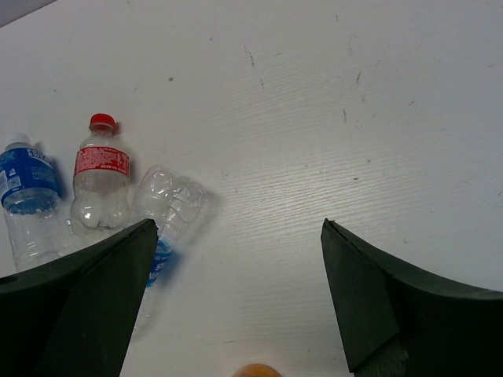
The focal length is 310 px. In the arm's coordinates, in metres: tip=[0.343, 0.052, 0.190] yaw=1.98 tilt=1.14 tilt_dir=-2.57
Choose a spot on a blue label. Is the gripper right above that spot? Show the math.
Blue label: pixel (163, 250)
Spot straight below the gripper: (302, 247)
Error right in the picture ≈ -0.142 m
Error up in the picture ≈ -0.005 m
Picture right, in the arm's axes = (cos(yaw), sin(yaw)) = (cos(1.98), sin(1.98)) = (-0.398, 0.917)
Picture up, in the arm's axes = (-sin(yaw), cos(yaw)) = (-0.917, -0.398)
Move = error right × picture right + error up × picture up = -0.142 × (-0.398, 0.917) + (-0.005) × (-0.917, -0.398) = (0.061, -0.128) m
New position = tip + move = (0.343, 0.052) + (0.061, -0.128) = (0.404, -0.076) m
Length of the move = √(0.061² + (-0.128)²) = 0.142 m
Lined up (within 0.02 m)? 0.142 ≥ 0.02, so no
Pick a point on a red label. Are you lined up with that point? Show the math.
Red label: pixel (91, 157)
Spot straight below the gripper: (302, 247)
Error right in the picture ≈ -0.229 m
Error up in the picture ≈ 0.099 m
Picture right, in the arm's axes = (cos(yaw), sin(yaw)) = (cos(1.98), sin(1.98)) = (-0.398, 0.917)
Picture up, in the arm's axes = (-sin(yaw), cos(yaw)) = (-0.917, -0.398)
Move = error right × picture right + error up × picture up = -0.229 × (-0.398, 0.917) + 0.099 × (-0.917, -0.398) = (0.000, -0.249) m
New position = tip + move = (0.343, 0.052) + (0.000, -0.249) = (0.343, -0.197) m
Length of the move = √(0.000² + (-0.249)²) = 0.249 m
Lined up (within 0.02 m)? 0.249 ≥ 0.02, so no
